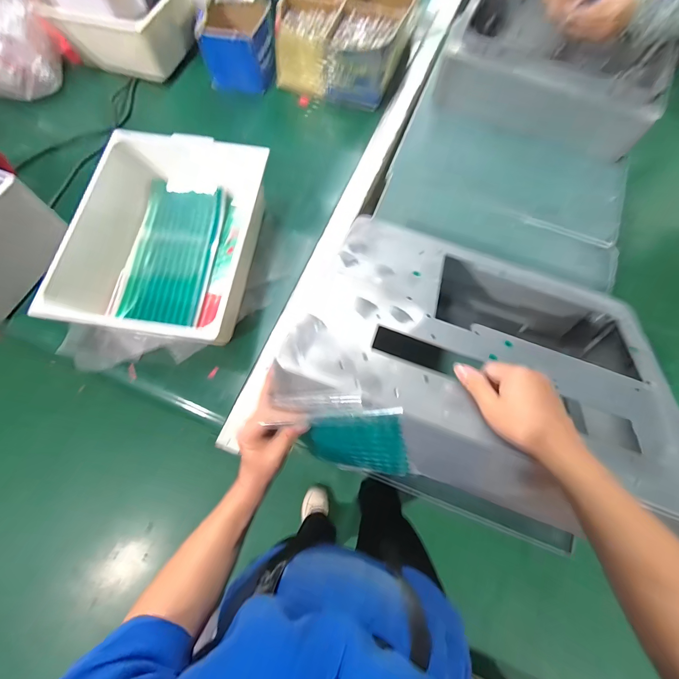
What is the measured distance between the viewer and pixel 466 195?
2.757 feet

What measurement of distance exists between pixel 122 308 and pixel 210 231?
0.708ft

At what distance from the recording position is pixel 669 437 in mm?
360

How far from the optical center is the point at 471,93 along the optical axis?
30.30 inches

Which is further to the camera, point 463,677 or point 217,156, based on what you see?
point 217,156

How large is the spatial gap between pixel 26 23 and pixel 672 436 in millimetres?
1317

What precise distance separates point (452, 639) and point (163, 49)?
121.6 cm

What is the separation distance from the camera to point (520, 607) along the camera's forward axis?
1.080 metres

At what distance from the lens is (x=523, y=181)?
2.603ft

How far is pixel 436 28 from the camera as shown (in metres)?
0.915

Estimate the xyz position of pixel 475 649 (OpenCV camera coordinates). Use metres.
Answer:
(0.469, 1.067, 1.128)

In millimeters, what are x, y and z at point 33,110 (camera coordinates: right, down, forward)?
(-747, -558, 800)

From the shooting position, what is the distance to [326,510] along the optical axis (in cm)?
114.7

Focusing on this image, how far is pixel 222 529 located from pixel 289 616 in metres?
0.120

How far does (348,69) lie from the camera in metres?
0.714

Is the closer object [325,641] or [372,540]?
[325,641]

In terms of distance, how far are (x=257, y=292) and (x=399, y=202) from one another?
1.579ft

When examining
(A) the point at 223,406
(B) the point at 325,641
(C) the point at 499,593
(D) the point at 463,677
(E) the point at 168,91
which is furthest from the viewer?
(C) the point at 499,593

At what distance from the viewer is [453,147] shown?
0.821 m

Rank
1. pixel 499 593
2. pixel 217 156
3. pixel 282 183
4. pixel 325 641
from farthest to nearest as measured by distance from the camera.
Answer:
pixel 499 593
pixel 282 183
pixel 217 156
pixel 325 641

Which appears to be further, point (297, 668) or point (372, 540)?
point (372, 540)

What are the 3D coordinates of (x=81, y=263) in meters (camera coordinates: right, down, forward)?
(-0.425, -0.126, 0.540)

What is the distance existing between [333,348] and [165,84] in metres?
0.886
